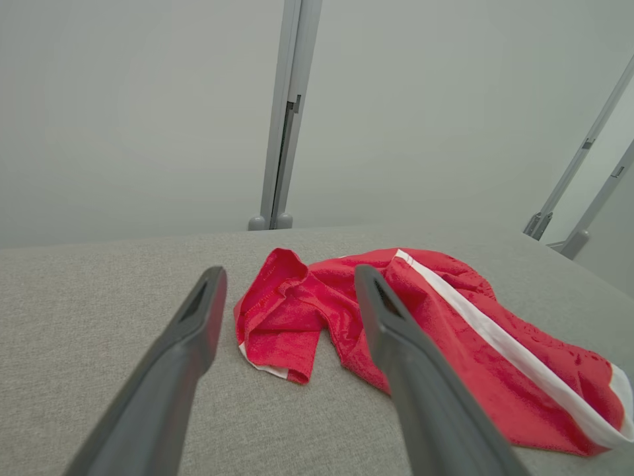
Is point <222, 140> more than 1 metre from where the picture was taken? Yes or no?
No
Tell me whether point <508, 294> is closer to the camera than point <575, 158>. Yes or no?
Yes
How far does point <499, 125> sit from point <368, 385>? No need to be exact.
0.88 metres
